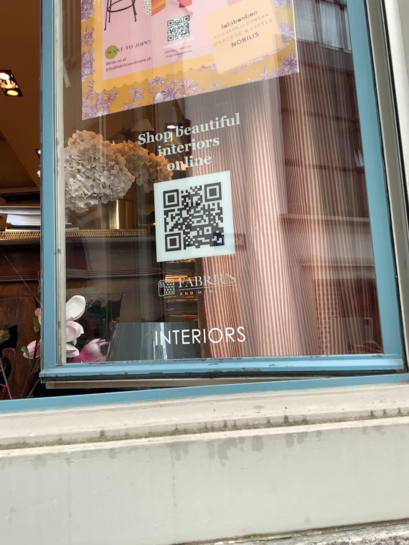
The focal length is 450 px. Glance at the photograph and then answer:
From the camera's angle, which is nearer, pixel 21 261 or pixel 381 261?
pixel 381 261

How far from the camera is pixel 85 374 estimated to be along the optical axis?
3.76 feet

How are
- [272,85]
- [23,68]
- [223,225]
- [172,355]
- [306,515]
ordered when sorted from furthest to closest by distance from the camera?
[23,68], [272,85], [172,355], [223,225], [306,515]

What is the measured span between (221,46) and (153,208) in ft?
1.47

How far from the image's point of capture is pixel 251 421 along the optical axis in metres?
0.70

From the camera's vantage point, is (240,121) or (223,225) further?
(240,121)

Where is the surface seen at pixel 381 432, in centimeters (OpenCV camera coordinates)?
(27, 25, 69)

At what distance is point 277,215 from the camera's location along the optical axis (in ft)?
3.83

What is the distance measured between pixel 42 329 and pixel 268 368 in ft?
1.98

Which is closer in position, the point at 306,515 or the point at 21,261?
the point at 306,515

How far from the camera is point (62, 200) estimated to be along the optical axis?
1.28 meters

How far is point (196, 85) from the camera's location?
1.17 m

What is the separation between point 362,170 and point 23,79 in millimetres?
3175

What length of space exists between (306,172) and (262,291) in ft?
1.11

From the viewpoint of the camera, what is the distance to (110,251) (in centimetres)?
150

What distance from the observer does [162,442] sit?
658mm

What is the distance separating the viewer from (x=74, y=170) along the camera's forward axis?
144 centimetres

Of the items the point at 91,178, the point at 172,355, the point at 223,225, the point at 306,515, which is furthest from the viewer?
the point at 91,178

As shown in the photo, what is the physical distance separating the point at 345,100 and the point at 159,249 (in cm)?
72

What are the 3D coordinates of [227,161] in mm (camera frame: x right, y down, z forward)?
(68, -293, 1271)

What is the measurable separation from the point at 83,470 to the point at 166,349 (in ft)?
1.83

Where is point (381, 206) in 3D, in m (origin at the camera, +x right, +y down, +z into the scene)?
(0.37, -0.13, 0.95)

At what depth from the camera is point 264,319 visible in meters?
1.17
